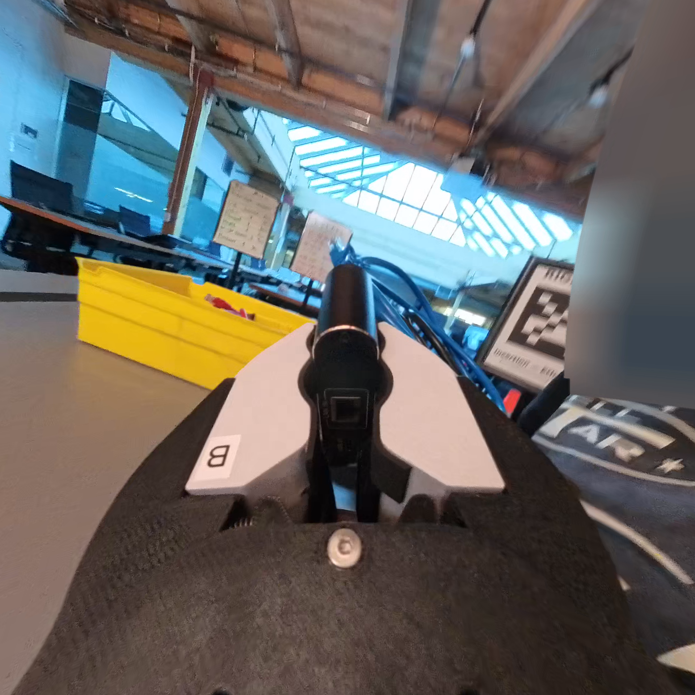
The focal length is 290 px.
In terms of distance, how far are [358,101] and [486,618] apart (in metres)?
4.990

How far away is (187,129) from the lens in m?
3.915

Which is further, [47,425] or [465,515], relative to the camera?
[47,425]

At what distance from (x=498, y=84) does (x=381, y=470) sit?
171.24 inches

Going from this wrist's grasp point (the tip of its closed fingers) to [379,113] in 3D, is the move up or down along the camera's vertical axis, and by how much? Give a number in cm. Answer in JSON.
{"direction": "up", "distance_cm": 306.9}

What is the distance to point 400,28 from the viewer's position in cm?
249.1

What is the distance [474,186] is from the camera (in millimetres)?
3424

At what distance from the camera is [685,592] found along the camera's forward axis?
12.4 centimetres

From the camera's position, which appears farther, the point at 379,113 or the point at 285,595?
the point at 379,113

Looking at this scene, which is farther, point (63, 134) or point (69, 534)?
point (63, 134)

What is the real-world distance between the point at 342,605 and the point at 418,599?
0.012m

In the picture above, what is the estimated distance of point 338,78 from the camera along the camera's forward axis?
3.735 meters

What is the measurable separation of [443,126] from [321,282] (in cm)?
362.5

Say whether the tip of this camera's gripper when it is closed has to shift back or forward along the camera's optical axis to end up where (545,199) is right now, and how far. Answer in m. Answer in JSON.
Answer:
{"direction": "forward", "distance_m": 3.683}

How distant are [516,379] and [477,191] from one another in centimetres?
366.1

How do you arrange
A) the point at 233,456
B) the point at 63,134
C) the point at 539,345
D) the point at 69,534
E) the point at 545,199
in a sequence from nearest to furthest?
the point at 233,456 → the point at 69,534 → the point at 539,345 → the point at 545,199 → the point at 63,134

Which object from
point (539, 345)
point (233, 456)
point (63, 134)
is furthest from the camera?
point (63, 134)

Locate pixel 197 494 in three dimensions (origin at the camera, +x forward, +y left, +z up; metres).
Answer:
(0.062, 0.032, -0.031)

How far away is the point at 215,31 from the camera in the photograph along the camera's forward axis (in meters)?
3.627

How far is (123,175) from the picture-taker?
4.607 meters

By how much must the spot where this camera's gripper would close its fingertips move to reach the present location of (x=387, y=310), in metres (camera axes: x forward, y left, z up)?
(0.014, -0.022, 0.010)

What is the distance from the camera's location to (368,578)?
0.151 ft

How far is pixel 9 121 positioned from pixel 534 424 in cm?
613.5

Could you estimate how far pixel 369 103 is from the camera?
380.6 cm

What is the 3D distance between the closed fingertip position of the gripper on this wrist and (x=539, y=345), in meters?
0.662

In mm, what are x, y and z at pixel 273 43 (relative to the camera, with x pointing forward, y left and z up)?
(3517, 889, 3670)

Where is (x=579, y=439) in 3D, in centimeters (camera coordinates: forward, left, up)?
(22.9, -18.2, -7.2)
